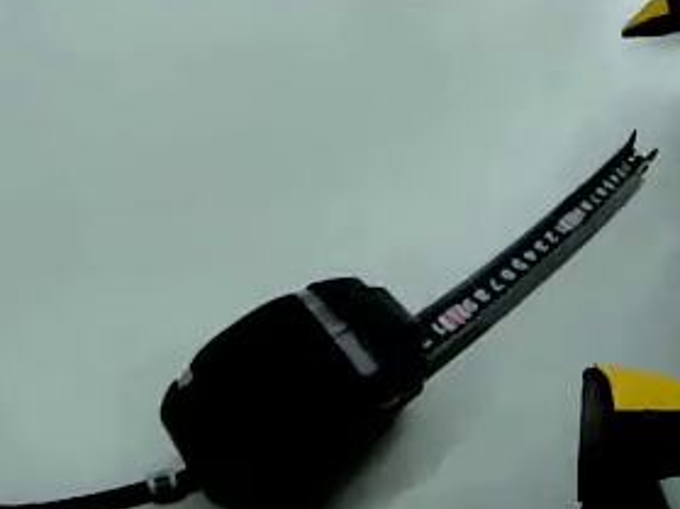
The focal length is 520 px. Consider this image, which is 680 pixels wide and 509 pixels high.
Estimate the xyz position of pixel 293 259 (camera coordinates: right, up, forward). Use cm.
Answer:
(-2.3, -0.3, 25.2)

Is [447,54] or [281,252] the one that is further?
[447,54]

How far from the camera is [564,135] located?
1.120 ft

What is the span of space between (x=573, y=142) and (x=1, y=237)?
0.369 metres

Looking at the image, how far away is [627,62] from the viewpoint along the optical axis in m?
0.429

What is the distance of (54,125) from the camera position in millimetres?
276

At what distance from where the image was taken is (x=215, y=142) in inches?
11.38

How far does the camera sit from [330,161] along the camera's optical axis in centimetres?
29.4

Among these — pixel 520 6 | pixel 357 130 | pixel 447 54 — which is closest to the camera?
pixel 357 130

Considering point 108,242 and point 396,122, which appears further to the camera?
point 396,122

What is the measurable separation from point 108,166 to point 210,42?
0.460ft

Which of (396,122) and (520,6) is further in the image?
(520,6)

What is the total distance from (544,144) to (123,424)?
0.303m

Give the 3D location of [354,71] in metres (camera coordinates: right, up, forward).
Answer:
(0.011, 0.128, 0.348)

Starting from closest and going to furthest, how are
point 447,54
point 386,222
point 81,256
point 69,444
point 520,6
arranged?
point 69,444
point 81,256
point 386,222
point 447,54
point 520,6

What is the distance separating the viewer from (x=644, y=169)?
1.052 feet

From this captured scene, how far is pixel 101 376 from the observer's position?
200mm

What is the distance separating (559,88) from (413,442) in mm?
307

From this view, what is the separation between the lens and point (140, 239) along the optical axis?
242 mm

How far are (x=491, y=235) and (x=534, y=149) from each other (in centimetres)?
8.9

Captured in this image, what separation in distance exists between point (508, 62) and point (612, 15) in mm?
237

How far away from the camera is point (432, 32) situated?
39.9 cm

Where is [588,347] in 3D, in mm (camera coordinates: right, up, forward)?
(128, -54, 245)
